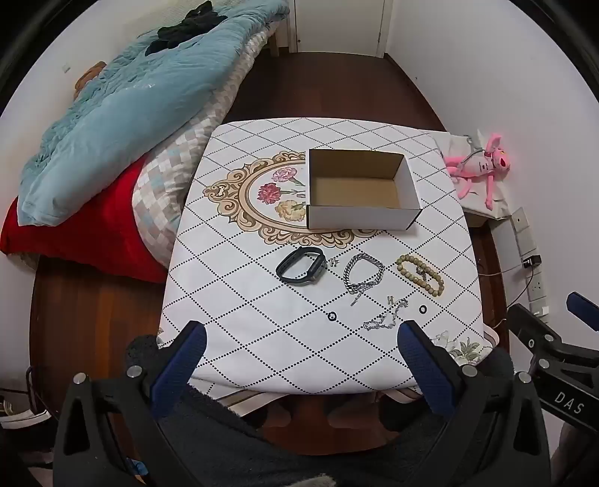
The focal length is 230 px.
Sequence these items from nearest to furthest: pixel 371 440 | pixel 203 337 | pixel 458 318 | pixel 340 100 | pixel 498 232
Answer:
1. pixel 203 337
2. pixel 458 318
3. pixel 371 440
4. pixel 498 232
5. pixel 340 100

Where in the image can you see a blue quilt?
(124,112)

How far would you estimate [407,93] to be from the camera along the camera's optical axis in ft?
4.137

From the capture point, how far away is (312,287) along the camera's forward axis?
1.104ft

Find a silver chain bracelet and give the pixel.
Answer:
[364,274]

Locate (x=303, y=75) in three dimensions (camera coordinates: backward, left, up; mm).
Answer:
(-1330, -11, 1333)

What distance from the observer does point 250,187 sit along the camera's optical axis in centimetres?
40.6

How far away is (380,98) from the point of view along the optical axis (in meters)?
1.209

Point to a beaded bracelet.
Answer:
(420, 274)

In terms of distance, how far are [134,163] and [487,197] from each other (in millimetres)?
1112

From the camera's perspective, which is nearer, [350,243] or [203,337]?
[203,337]

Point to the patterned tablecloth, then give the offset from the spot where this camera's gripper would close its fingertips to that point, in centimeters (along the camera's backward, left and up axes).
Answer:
[262, 300], offset (-20.0, 5.7, -3.2)

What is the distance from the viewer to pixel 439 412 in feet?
0.200

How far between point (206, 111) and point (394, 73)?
1.797 metres

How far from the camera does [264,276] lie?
1.128 ft

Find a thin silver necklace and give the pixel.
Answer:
(386, 317)

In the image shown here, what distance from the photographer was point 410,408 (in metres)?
0.336

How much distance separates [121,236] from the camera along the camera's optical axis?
0.413 metres

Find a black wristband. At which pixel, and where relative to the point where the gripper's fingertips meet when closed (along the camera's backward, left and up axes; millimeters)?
(301,266), offset (-217, -1, 17)

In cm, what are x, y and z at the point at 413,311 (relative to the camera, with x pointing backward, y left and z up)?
(-31.7, -17.1, -8.7)

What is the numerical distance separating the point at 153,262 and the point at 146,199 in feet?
0.549

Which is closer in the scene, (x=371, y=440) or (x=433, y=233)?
(x=433, y=233)

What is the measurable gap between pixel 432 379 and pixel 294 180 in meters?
0.392
